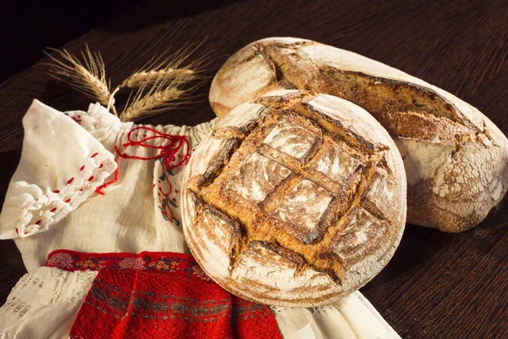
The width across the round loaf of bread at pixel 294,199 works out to 222 millimetres.
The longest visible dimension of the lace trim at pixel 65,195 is 135 millimetres.
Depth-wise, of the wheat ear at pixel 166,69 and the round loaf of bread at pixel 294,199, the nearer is the round loaf of bread.
